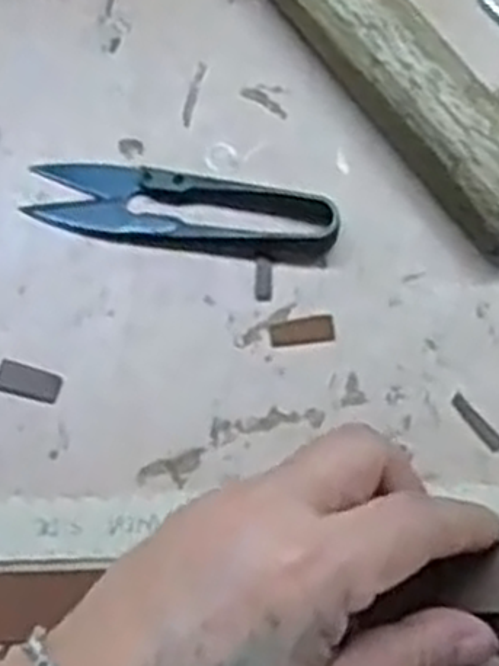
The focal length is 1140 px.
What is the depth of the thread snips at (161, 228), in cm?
35.9
